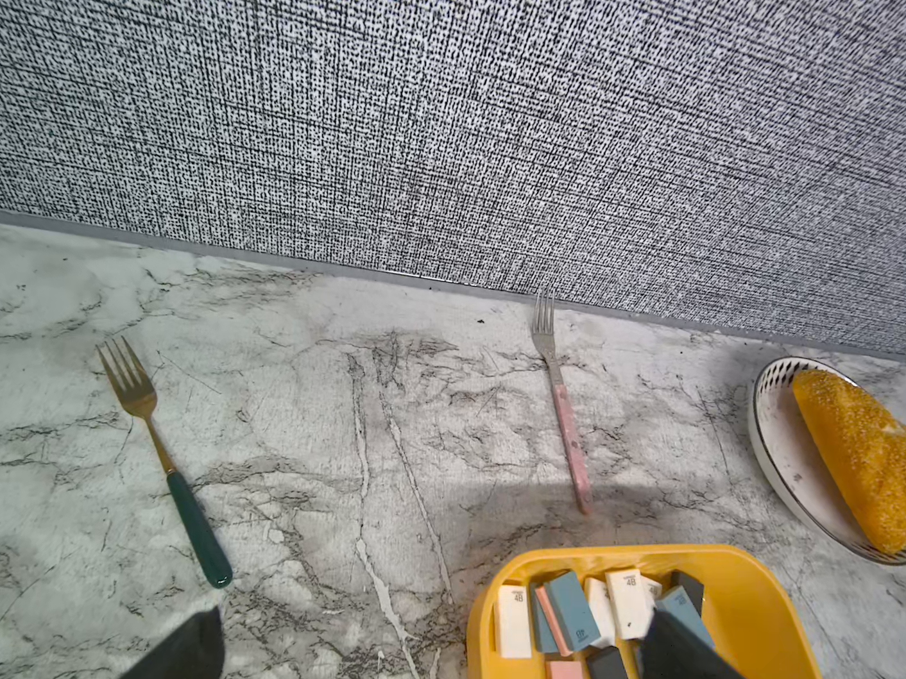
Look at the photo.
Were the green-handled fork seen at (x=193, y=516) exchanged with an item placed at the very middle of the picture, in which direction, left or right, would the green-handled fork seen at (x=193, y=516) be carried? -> right
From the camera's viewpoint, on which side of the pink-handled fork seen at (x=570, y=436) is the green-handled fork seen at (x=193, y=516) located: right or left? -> left
